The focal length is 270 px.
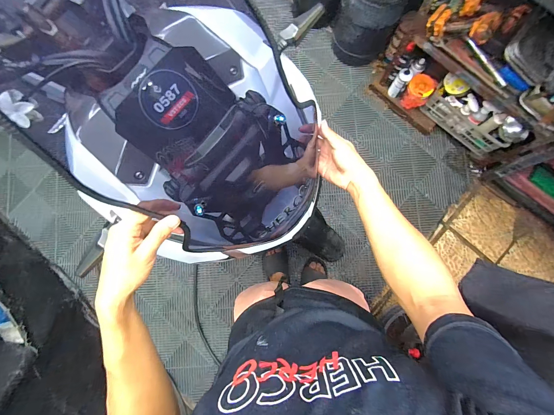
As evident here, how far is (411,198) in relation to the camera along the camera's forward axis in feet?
4.56

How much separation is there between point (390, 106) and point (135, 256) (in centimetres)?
149.4

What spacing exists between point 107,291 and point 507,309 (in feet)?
2.15

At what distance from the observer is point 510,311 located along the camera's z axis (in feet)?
1.58

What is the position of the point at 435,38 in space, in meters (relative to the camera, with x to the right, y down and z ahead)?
(0.631, -0.671, 1.054)

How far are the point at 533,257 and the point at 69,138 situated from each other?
6.110 ft

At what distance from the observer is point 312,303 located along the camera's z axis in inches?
19.67

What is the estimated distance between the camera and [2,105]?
1.318 feet

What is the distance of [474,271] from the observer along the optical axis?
57.3 centimetres

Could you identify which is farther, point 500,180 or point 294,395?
point 500,180

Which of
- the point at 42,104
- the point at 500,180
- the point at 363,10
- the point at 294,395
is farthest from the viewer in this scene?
the point at 500,180

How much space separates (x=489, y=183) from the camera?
52.93 inches

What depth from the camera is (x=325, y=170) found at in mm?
526

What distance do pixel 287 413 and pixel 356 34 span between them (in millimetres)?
1530

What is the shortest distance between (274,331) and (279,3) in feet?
5.68

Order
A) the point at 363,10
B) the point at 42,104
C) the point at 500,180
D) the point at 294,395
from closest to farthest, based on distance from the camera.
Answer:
the point at 294,395, the point at 42,104, the point at 363,10, the point at 500,180

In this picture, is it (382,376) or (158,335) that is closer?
(382,376)

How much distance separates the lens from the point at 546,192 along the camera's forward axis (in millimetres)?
1193

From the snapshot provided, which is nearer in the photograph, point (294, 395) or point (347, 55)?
point (294, 395)

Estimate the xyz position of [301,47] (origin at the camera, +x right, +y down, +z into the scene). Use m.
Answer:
(0.137, -0.897, 1.482)

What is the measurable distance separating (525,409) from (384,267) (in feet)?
0.76

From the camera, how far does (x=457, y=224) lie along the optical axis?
1366 millimetres

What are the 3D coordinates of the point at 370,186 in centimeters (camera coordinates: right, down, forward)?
(16.4, -3.7, 46.8)
